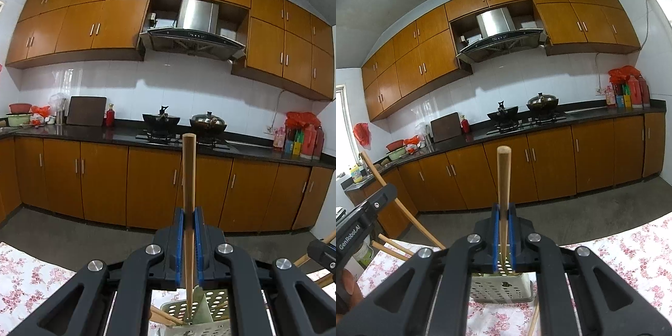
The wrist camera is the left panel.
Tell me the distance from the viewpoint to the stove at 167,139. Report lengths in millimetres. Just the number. 1366
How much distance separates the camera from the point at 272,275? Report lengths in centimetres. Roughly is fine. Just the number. 6
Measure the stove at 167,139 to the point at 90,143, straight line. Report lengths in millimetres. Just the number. 561
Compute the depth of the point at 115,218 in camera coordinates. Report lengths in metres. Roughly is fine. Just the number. 1.43
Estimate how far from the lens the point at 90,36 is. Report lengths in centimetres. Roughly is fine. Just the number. 119
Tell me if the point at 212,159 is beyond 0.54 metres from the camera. yes
